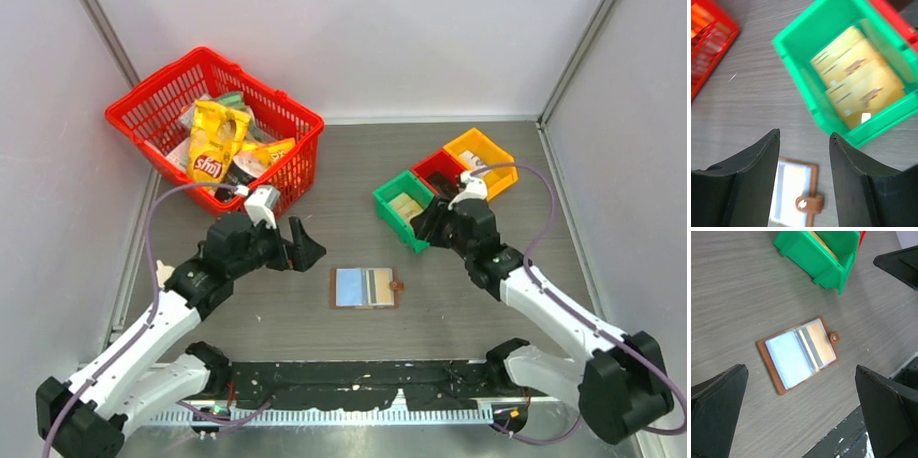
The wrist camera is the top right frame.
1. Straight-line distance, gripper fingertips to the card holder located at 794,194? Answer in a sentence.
The gap from the gripper tips to the card holder located at 794,194 is around 17.6 centimeters.
